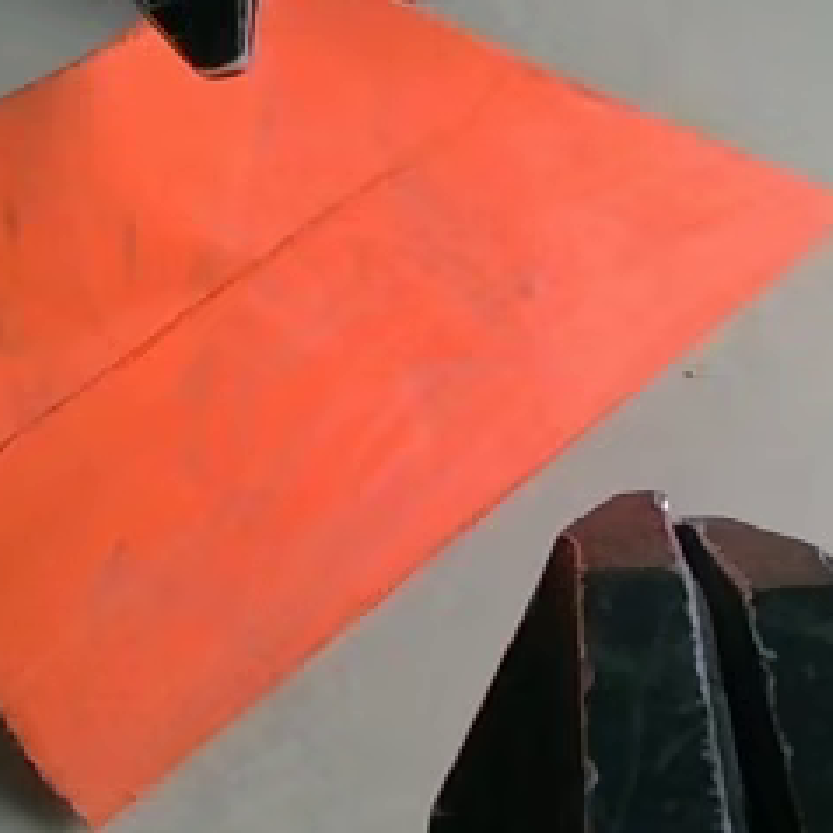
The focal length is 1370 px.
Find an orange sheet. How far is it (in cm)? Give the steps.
Location: (169, 355)
Edges: (88, 60), (467, 524)
Size in the image = √((467 - 88)² + (524 - 60)²) = 599 px
Physical size ≈ 7.1 cm
Distance from the camera = focal length · physical size / size in the image = 1370 · 7.1 / 599 = 16.2 cm
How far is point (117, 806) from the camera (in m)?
0.153
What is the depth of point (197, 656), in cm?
16.0
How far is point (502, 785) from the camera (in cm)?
6.8
